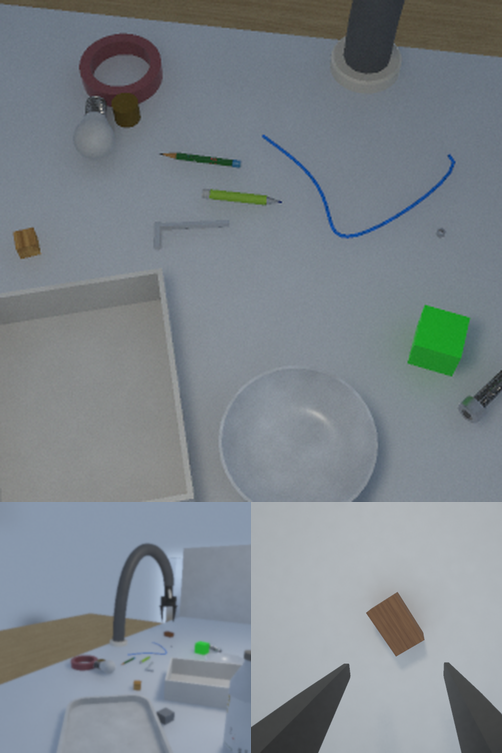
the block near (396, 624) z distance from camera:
180 millimetres.
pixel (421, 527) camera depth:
178 millimetres.
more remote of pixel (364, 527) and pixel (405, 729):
Pixel (405, 729).
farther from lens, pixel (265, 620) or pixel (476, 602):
Pixel (265, 620).
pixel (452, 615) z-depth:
193 millimetres.
